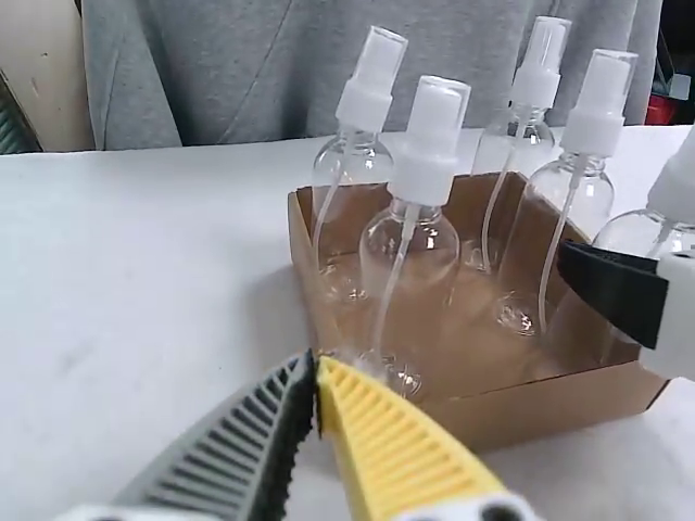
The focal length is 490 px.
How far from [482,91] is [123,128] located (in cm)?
40.0

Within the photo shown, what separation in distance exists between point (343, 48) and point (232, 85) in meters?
0.124

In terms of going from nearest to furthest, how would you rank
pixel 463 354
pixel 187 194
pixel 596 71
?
pixel 596 71
pixel 463 354
pixel 187 194

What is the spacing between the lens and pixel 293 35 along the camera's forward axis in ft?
1.603

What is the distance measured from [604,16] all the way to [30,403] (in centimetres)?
60.9

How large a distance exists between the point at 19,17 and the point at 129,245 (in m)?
0.864

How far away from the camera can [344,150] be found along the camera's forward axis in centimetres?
27.8

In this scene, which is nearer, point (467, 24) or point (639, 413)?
point (639, 413)

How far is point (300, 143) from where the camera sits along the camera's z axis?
54.4 centimetres

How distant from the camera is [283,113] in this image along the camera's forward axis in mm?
564

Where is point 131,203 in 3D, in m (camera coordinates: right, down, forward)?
(-0.203, -0.056, 0.461)

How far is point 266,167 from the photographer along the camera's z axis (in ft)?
1.684

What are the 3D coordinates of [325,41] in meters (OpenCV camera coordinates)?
(-0.024, -0.223, 0.496)

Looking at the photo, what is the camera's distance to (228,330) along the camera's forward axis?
13.43 inches

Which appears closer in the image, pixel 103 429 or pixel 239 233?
pixel 103 429

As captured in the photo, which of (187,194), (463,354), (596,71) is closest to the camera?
(596,71)

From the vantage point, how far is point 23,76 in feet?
3.436

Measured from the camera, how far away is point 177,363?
0.319m

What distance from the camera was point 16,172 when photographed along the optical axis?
497 mm

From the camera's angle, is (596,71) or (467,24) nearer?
(596,71)

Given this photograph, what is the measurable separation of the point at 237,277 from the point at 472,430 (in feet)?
0.712

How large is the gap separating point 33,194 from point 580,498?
1.653 feet

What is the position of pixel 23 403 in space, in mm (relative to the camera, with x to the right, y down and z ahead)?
(-195, 84, 294)
